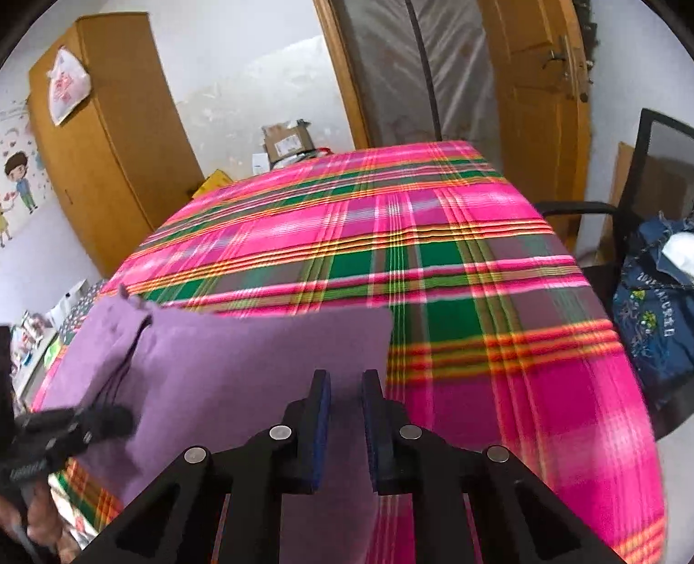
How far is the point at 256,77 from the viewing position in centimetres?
113.1

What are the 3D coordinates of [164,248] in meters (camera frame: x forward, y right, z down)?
(0.464, -0.355, -0.072)

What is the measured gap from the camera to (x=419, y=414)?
13.4cm

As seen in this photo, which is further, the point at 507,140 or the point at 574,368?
the point at 507,140

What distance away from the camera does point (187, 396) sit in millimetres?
153

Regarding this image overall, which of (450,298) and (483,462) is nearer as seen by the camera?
(483,462)

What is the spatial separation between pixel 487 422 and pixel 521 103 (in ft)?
4.21

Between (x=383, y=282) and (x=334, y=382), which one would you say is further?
(x=383, y=282)

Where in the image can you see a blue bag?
[660,320]

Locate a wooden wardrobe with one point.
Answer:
(112, 142)

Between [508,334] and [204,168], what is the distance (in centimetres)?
185.5

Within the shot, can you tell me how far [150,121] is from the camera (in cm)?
106.2

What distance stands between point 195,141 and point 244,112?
0.40 meters

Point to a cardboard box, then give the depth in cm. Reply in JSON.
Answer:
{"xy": [285, 139], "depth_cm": 124.9}

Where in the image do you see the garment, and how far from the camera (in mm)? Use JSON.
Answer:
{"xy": [241, 356], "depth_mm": 165}

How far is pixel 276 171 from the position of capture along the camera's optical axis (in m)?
0.66

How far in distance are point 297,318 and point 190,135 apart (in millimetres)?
1779

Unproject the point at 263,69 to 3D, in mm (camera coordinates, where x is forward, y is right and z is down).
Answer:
(1100, -429, -1112)

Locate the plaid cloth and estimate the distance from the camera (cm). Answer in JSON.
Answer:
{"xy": [487, 310], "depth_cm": 17.6}

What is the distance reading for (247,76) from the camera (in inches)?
44.44

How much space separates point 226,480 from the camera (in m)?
0.06

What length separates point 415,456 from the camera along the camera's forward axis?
68 millimetres
